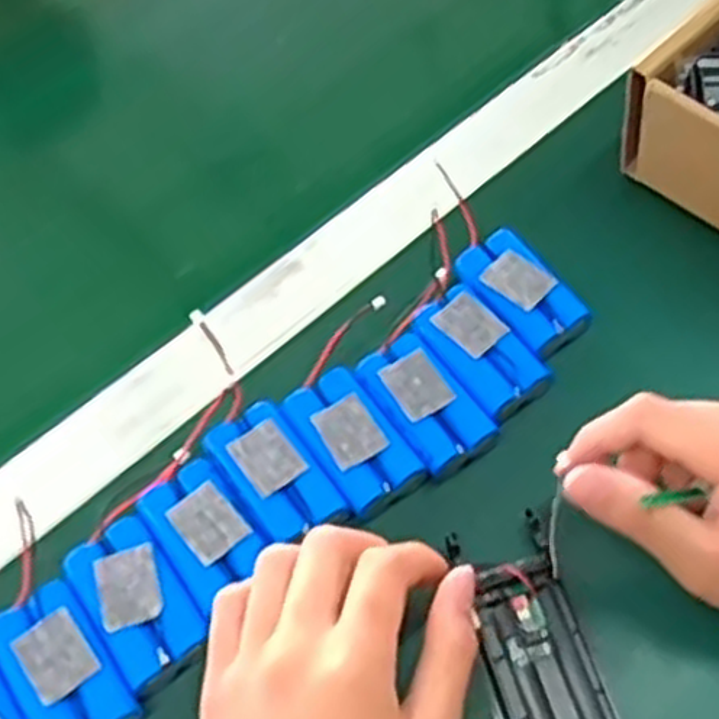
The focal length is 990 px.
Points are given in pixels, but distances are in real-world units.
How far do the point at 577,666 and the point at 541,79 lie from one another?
34.6cm

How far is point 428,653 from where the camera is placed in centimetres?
35.2

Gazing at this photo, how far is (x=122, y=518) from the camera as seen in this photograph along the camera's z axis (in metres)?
0.436

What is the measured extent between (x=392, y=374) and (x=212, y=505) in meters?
0.097

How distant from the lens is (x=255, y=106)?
1643mm

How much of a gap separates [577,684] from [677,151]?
0.850 feet

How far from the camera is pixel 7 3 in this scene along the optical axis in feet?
4.709

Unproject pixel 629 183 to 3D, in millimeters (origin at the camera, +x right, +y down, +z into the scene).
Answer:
(146, -95, 522)

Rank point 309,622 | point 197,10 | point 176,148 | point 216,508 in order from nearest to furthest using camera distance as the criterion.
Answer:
point 309,622, point 216,508, point 197,10, point 176,148

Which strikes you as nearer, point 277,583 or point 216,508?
point 277,583

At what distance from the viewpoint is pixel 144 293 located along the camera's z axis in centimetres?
180.7

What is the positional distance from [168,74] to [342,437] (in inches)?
50.68

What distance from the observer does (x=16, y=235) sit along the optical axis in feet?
5.624

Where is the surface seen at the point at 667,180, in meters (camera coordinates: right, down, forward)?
(0.158, -0.092, 0.496)

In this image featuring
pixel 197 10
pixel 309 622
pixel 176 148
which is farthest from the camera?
pixel 176 148

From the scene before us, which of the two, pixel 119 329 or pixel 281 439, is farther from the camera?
pixel 119 329

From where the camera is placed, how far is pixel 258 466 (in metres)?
0.437

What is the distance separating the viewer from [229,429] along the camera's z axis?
0.457 meters

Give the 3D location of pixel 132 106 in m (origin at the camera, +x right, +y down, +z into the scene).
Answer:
(-0.353, -0.400, 1.621)

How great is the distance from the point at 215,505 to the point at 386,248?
0.144 m

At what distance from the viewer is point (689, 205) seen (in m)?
0.499

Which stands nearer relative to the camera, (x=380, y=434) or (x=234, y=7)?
(x=380, y=434)

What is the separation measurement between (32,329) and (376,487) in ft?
4.741
